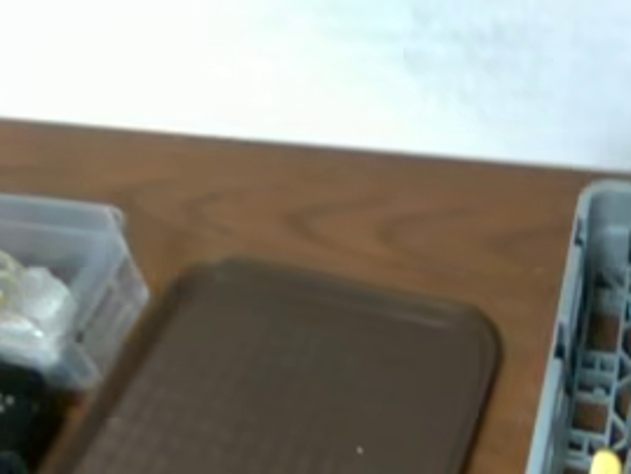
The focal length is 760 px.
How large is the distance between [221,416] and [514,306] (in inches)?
9.93

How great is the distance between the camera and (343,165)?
0.776 metres

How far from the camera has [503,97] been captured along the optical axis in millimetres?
672

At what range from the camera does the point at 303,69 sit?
0.730 m

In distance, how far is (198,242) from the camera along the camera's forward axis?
750 millimetres

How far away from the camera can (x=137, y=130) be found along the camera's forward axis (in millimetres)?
893

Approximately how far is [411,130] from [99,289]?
0.323 metres

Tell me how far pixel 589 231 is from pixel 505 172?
0.536ft

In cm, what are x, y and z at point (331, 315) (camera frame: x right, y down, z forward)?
(1.6, 6.7, 65.3)

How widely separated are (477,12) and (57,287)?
445 mm

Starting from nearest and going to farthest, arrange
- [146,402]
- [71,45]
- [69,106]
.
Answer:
[146,402] < [71,45] < [69,106]

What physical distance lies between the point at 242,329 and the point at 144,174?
25.6 cm

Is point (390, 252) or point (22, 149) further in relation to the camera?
point (22, 149)

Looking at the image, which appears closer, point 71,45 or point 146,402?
point 146,402

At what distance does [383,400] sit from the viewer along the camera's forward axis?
0.587 meters

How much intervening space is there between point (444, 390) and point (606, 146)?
0.902ft

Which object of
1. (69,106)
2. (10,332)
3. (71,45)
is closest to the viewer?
(10,332)

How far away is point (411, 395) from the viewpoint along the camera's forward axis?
58.5cm

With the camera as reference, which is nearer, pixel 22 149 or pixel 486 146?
pixel 486 146

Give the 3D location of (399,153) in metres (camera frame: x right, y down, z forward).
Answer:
(0.087, -0.084, 0.768)

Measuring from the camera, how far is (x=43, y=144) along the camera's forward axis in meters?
0.914

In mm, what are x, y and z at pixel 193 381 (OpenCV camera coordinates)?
(-98, 119, 640)

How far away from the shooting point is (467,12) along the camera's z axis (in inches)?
24.47
